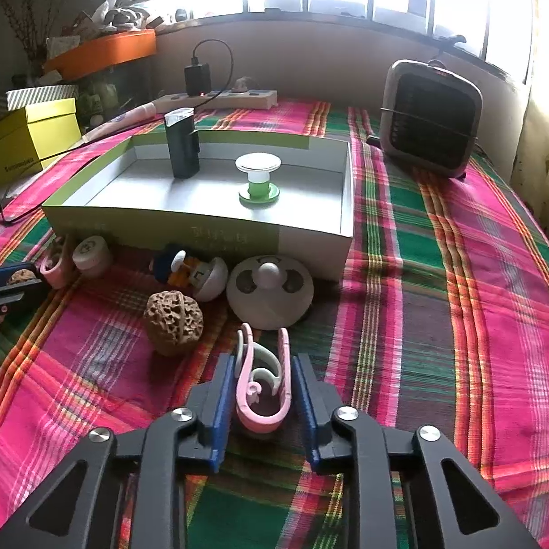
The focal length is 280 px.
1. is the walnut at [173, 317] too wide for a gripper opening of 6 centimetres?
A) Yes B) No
B
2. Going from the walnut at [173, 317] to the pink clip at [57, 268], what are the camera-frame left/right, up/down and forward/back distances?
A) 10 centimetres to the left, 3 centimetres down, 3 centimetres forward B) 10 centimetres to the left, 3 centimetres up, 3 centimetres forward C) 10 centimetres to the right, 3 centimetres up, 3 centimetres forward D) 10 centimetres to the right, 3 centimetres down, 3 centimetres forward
B
